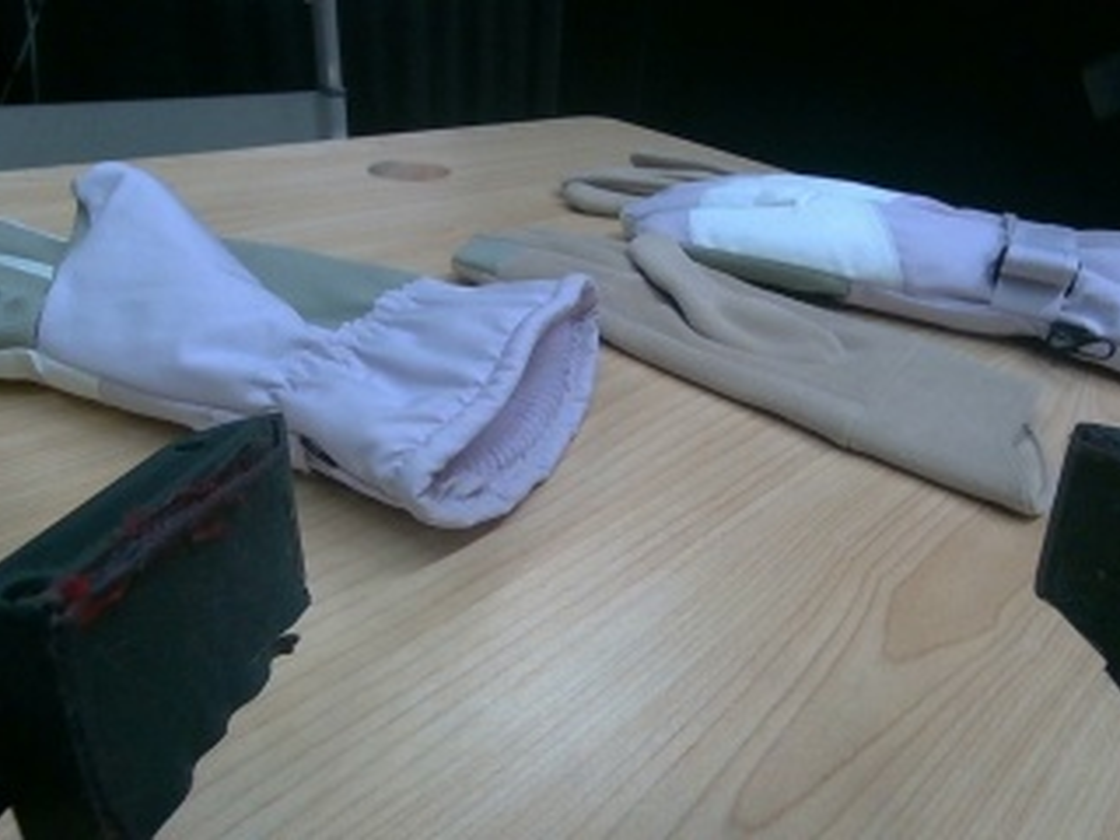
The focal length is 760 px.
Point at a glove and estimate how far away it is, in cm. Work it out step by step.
Pixel: (862, 383)
Edges: (479, 235), (1042, 456)
Apparent size = √((1042 - 479)² + (456 - 235)²) = 605 px
Real size ≈ 23.4 cm
Distance from the camera = focal length × real size / apparent size = 760 × 23.4 / 605 = 29.4 cm
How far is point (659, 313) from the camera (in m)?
0.29
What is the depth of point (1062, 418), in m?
0.28
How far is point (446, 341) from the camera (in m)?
0.21
